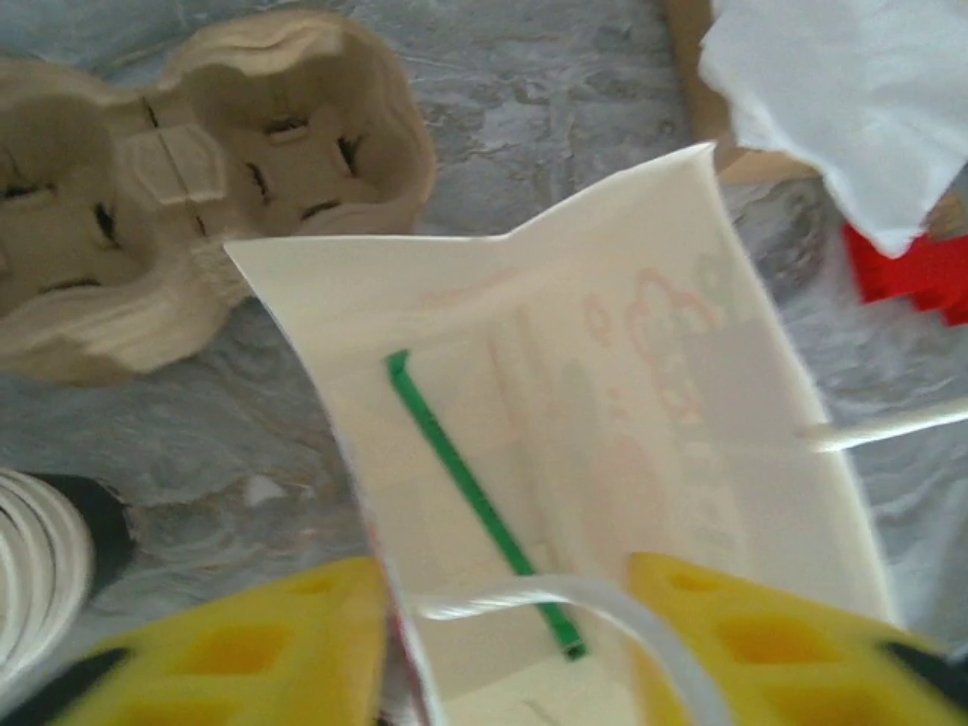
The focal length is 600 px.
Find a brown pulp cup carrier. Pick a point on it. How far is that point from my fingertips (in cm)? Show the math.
Where the fingertips would meet: at (499, 587), depth ≈ 9.3 cm
Brown pulp cup carrier: at (277, 127), depth ≈ 28.4 cm
Ahead = object depth − fingertip depth = 28.4 − 9.3 = 19.1 cm
Right of the fingertips ≈ -10.4 cm
Down from the fingertips ≈ -14.9 cm
Distance = √(ahead² + right² + down²) = √(19.1² + (-10.4)² + (-14.9)²) = 26.4 cm
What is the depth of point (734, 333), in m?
0.146
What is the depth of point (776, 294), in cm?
43.9
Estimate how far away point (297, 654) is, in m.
0.063
